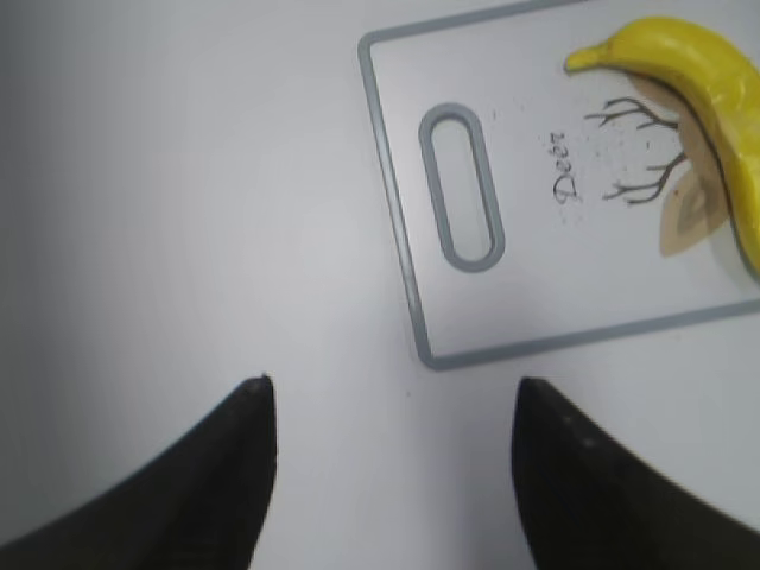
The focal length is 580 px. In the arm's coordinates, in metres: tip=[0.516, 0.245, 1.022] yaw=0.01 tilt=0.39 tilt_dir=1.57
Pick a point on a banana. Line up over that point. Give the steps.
Banana: pixel (677, 52)
Going straight down, the gripper lands at: (384, 330)
Offset right in the picture ≈ 0.168 m
Offset up in the picture ≈ 0.166 m
Picture right, in the arm's axes = (cos(yaw), sin(yaw)) = (cos(0.01), sin(0.01)) = (1.000, 0.010)
Picture up, in the arm's axes = (-sin(yaw), cos(yaw)) = (-0.010, 1.000)
Move = offset right × picture right + offset up × picture up = 0.168 × (1.000, 0.010) + 0.166 × (-0.010, 1.000) = (0.166, 0.168) m
New position = tip + move = (0.516, 0.245) + (0.166, 0.168) = (0.682, 0.413) m
Length of the move = √(0.166² + 0.168²) = 0.236 m
Lined up to begin with (within 0.02 m)? 0.236 ≥ 0.02, so no
